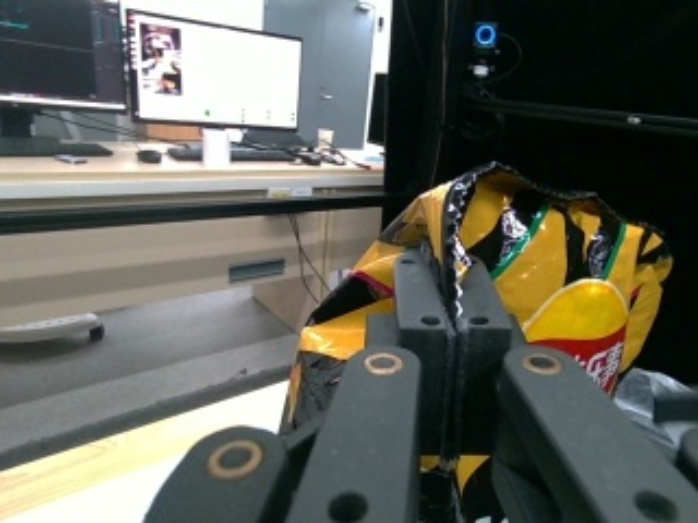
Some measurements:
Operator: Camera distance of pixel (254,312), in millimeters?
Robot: 2198 mm.
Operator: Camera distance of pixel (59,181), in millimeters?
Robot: 1238 mm.
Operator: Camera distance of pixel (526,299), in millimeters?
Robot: 128 mm.
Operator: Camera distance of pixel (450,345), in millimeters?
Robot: 83 mm.
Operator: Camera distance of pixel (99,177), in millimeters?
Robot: 1304 mm.
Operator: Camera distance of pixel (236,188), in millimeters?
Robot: 1489 mm.
